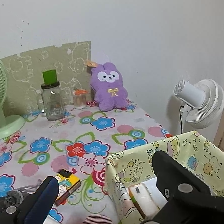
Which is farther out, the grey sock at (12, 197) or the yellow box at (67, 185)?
the yellow box
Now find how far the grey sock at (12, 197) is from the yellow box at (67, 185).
~0.112 m
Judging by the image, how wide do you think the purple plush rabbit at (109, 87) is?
~0.130 m
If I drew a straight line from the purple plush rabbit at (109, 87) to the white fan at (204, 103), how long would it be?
~0.485 m
